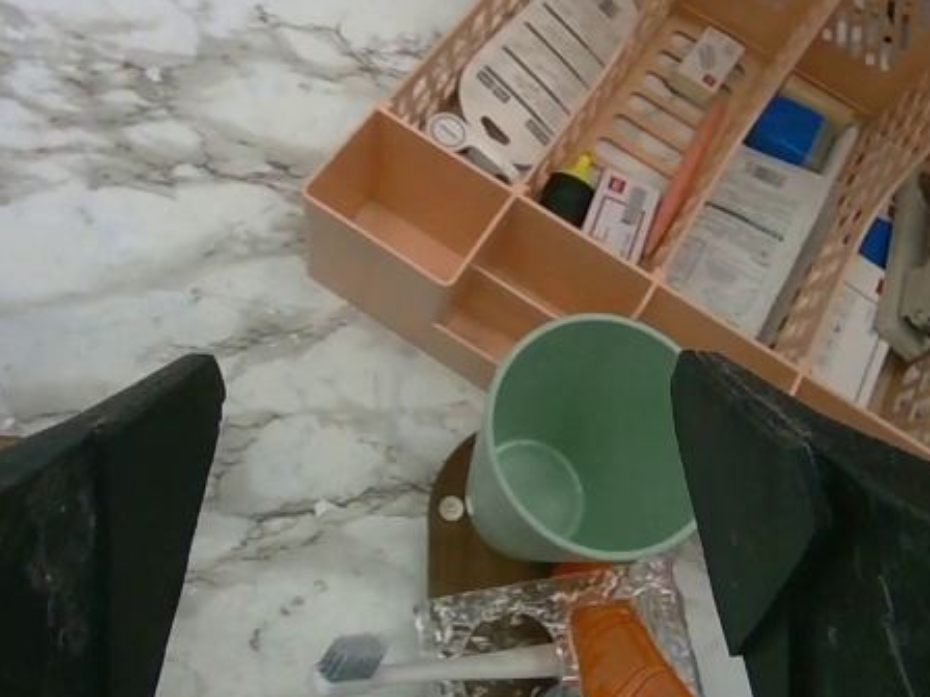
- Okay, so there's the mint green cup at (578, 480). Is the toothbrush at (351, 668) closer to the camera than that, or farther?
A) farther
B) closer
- B
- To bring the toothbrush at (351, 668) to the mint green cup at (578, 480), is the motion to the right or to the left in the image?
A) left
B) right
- B
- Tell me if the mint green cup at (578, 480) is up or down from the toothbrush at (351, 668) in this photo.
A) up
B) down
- A
